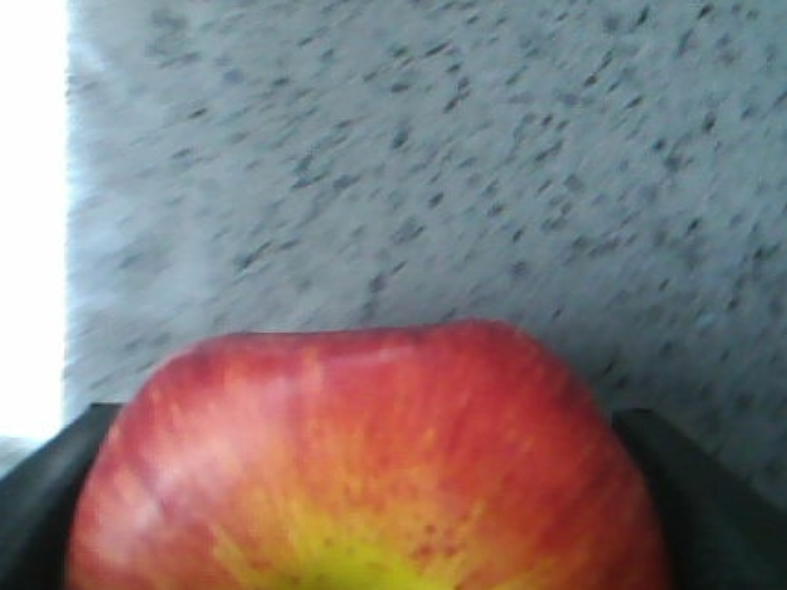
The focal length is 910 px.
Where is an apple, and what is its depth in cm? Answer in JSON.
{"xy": [385, 522], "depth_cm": 8.8}
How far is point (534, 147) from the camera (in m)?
0.167
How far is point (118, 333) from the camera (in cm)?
17.5
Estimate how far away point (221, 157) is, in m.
0.173
